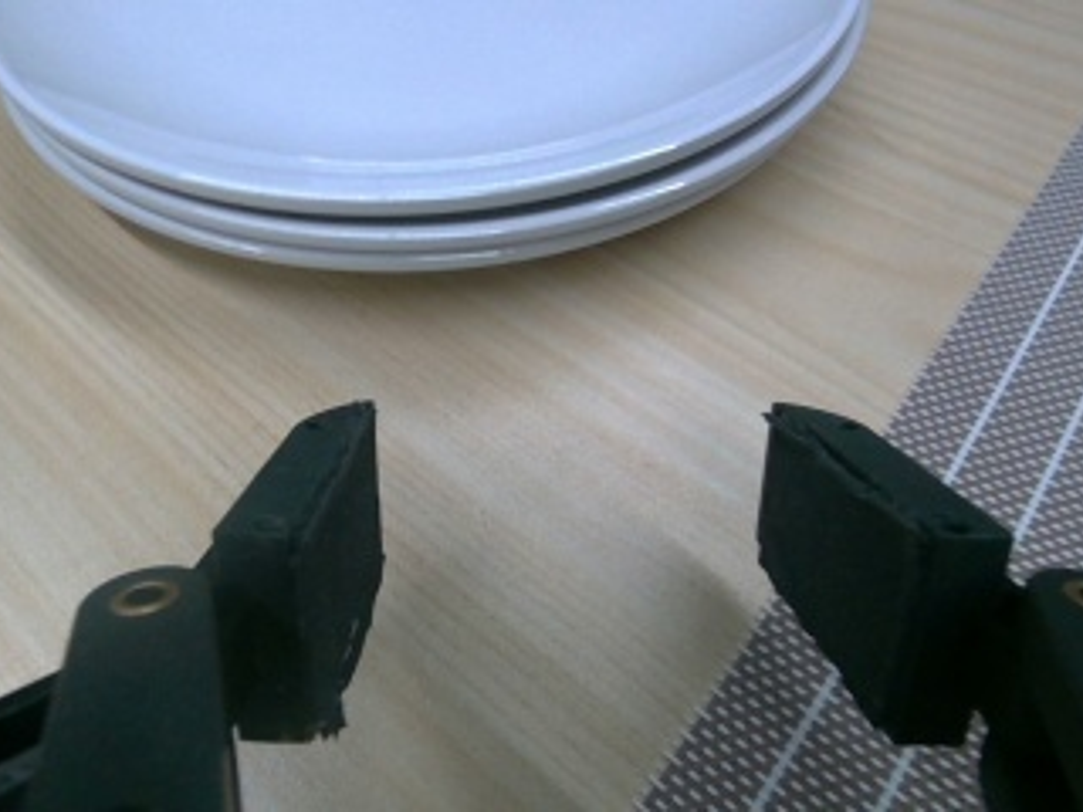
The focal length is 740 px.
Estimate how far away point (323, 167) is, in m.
0.12
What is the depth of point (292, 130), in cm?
17.0
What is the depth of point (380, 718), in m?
0.10
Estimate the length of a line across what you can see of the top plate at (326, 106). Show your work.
True span: about 13.6 cm
Edge pixels: (28, 108), (769, 108)
Span in pixels = 769 - 28 = 741 px
